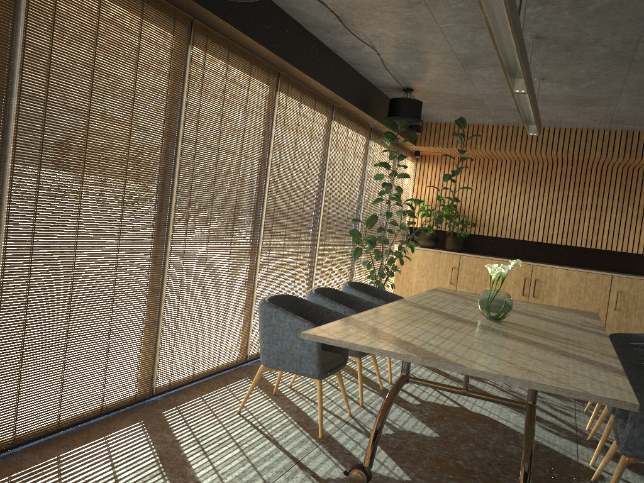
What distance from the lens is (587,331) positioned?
4.78 meters

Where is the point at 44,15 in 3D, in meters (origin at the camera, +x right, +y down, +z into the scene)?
(-1.60, -1.30, 3.21)

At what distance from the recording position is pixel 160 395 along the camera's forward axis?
4653 millimetres

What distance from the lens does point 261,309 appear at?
4391mm

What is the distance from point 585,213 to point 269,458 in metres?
8.29

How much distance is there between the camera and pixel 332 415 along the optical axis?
4.66 meters

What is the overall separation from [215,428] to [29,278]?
169 centimetres

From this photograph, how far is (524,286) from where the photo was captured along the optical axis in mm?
9532

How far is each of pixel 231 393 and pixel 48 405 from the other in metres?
1.66

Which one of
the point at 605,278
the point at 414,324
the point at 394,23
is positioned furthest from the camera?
the point at 605,278

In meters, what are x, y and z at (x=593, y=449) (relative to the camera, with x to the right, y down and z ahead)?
(2.23, 1.71, 4.58)

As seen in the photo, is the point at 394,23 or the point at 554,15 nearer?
the point at 554,15

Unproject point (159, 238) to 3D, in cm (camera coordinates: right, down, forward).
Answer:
(-127, -3, 436)

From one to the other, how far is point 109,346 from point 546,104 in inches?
249

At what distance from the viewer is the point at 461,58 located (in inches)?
236

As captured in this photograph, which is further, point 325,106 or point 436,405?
point 325,106

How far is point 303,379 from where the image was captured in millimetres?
5575

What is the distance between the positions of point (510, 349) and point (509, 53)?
78.1 inches

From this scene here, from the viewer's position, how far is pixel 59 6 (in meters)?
3.29

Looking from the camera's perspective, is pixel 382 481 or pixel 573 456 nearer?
pixel 382 481

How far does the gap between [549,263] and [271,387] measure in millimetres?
6743

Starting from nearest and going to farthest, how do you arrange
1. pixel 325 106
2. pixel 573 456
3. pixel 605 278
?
pixel 573 456 → pixel 325 106 → pixel 605 278

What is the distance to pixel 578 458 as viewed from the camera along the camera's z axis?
4.36 meters
